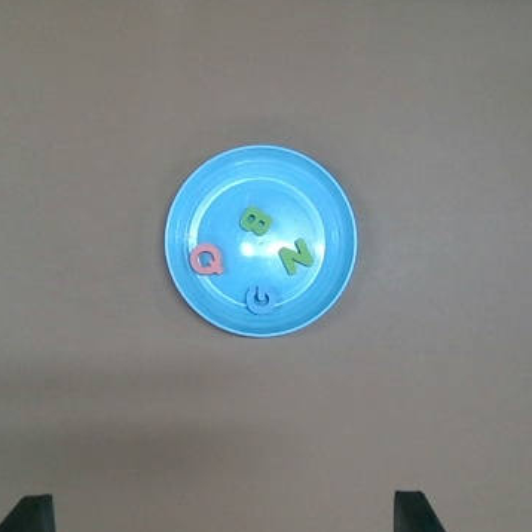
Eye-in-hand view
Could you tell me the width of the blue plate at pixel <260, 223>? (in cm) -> 19.7
